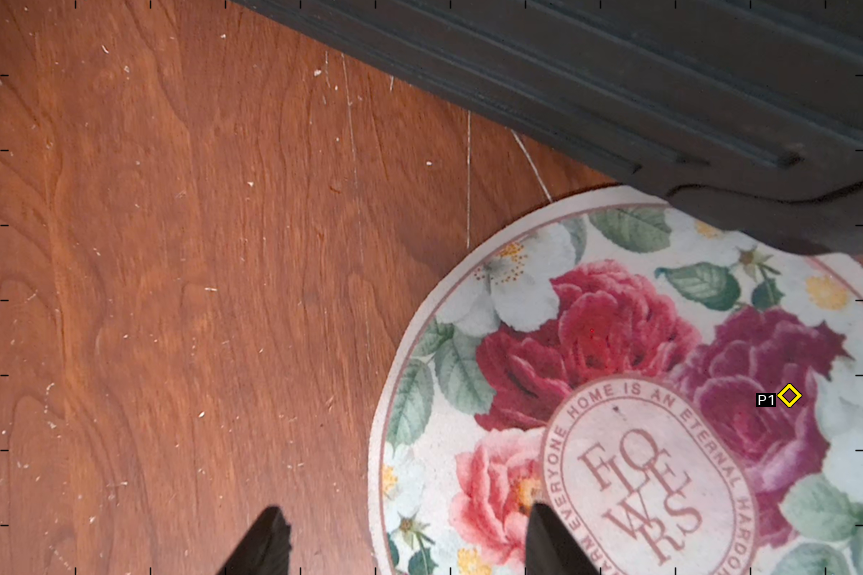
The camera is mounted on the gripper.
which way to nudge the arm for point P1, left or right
Right
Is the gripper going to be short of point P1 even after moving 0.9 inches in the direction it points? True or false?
True
